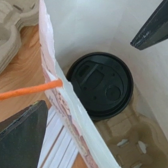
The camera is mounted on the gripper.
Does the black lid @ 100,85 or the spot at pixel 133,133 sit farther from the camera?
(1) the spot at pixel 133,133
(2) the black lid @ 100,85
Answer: 1
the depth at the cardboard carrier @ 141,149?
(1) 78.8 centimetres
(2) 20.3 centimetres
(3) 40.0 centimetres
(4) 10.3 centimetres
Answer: 3
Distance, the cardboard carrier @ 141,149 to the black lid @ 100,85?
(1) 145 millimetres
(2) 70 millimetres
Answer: 1
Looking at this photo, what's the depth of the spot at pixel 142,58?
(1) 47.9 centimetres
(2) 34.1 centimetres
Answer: 2
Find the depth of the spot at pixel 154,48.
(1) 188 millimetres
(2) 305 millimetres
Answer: 2
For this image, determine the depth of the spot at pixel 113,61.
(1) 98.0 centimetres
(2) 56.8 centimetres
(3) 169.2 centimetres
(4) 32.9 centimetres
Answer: 4
